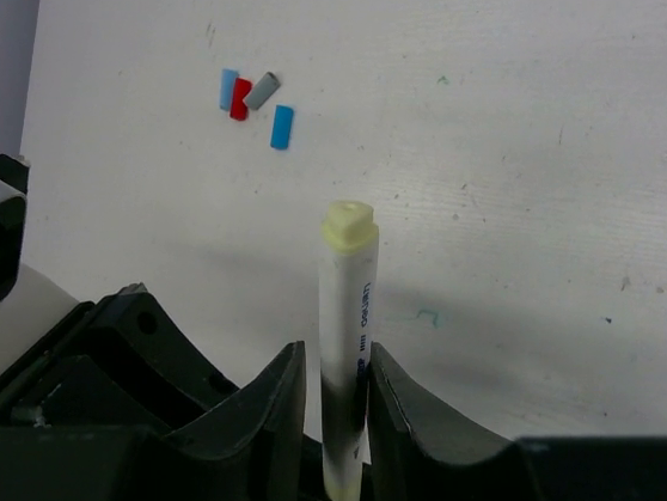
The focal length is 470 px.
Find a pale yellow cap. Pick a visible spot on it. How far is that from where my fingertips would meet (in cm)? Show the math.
Where the fingertips would meet: at (333, 333), depth ~ 14.9 cm
Pale yellow cap: at (348, 227), depth ~ 10.5 cm
Ahead = object depth - fingertip depth = 10.5 - 14.9 = -4.4 cm
Right of the fingertips ~ 0.4 cm
Down from the fingertips ~ -2.9 cm
Straight-line distance = sqrt(ahead**2 + right**2 + down**2) = sqrt((-4.4)**2 + 0.4**2 + (-2.9)**2) = 5.3 cm
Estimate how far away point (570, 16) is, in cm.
25.4
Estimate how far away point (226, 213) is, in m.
0.379
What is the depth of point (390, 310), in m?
0.304
